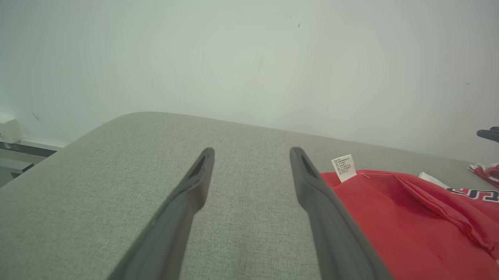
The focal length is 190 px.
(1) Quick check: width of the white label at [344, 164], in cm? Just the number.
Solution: 2.8
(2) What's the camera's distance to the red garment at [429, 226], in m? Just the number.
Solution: 0.213
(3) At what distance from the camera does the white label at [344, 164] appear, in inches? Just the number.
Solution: 9.8
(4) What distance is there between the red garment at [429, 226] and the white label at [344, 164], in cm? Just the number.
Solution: 11.9
